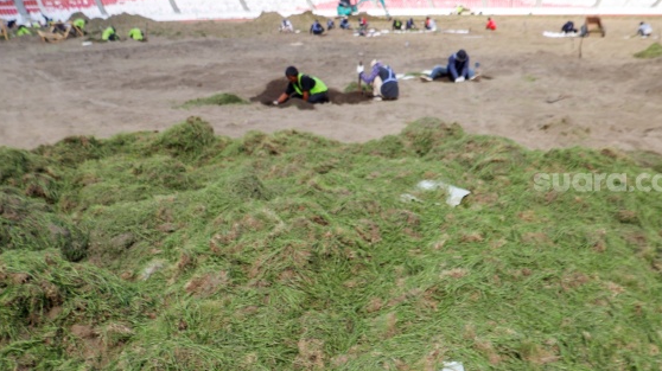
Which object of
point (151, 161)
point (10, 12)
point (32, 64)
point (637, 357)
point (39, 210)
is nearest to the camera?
point (637, 357)

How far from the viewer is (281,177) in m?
6.90

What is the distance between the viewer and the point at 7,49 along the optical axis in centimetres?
2429

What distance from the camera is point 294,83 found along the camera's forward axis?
1241 centimetres

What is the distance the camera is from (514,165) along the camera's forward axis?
661 centimetres

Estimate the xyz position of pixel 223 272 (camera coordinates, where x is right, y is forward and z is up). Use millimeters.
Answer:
(-1002, 4463, -808)

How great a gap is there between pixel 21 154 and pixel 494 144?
7098mm

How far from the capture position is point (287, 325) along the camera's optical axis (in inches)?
156

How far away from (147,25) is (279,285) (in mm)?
29361

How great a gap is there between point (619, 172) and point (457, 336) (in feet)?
13.4

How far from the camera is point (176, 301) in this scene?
168 inches

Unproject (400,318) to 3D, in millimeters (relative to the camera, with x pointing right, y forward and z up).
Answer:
(590, 4045, -1129)

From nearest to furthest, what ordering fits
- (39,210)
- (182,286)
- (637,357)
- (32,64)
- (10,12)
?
(637,357)
(182,286)
(39,210)
(32,64)
(10,12)

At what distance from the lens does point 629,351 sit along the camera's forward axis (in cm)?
367

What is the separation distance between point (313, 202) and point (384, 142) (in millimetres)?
3036

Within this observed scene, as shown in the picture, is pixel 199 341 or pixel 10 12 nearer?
pixel 199 341

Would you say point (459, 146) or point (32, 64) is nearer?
point (459, 146)

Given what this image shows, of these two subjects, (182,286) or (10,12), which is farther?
(10,12)

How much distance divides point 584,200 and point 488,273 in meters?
2.14

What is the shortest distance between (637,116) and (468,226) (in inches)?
313

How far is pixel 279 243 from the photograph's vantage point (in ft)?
15.2

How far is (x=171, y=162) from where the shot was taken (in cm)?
738

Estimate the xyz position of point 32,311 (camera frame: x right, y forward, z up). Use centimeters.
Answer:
(-234, 377, -99)
